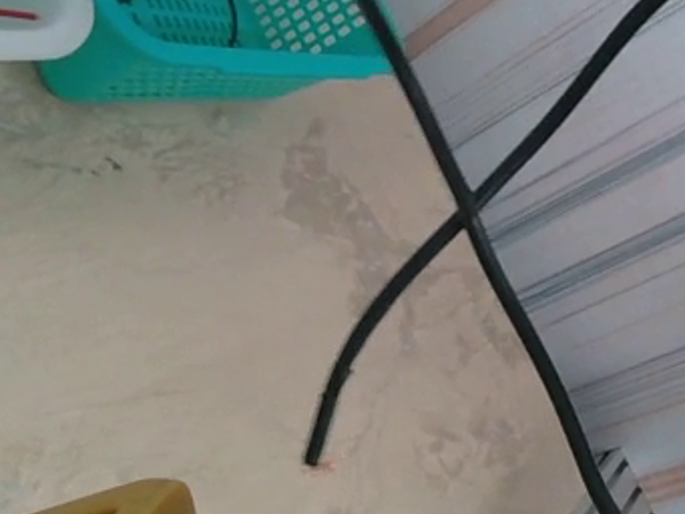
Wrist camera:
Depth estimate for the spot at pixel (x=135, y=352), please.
0.439 metres
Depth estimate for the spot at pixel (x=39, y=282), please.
0.418 metres
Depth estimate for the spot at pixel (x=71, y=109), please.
0.476 metres
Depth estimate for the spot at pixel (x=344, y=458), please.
0.515 metres
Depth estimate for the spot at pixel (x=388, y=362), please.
0.586 metres
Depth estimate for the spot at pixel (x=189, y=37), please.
0.573 metres
